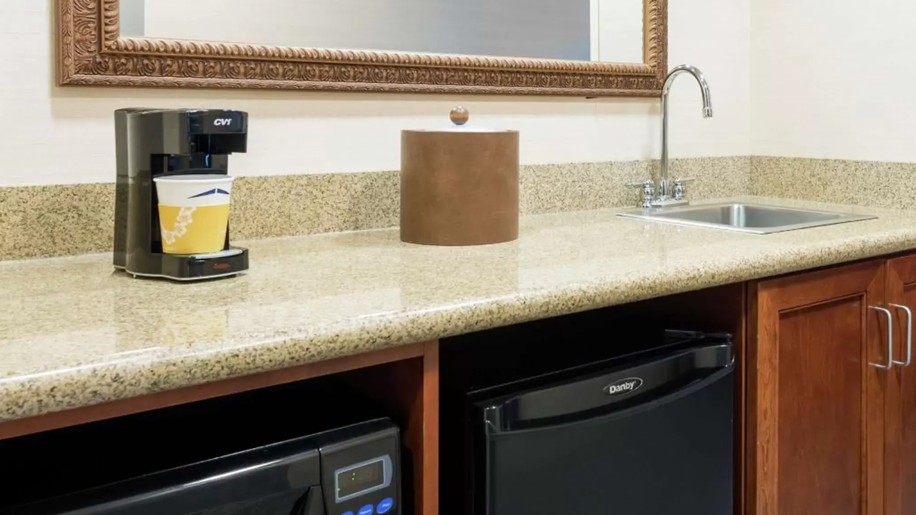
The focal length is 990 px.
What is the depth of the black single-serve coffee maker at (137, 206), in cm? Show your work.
Opposite edges: (181, 109), (181, 281)
Real span ≈ 21.4 cm
Span in pixels = 281 - 109 = 172 px
Distance = focal length · real span / span in pixels = 990 · 21.4 / 172 = 123.2 cm
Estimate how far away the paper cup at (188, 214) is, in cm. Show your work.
Opposite edges: (192, 173), (192, 255)
Real span ≈ 10.0 cm
Span in pixels = 255 - 173 = 82 px
Distance = focal length · real span / span in pixels = 990 · 10.0 / 82 = 120.7 cm
